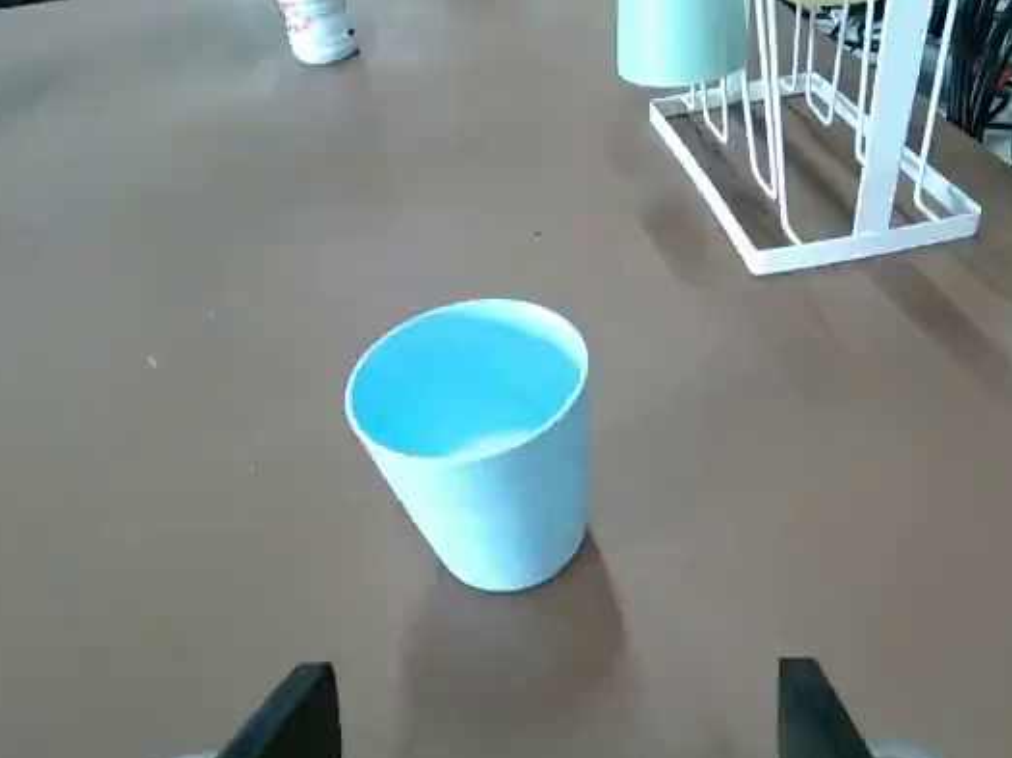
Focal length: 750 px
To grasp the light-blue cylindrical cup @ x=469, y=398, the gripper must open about 3 inches.
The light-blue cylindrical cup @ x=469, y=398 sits 11 inches from the camera.
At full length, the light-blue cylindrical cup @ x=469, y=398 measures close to 4 inches.
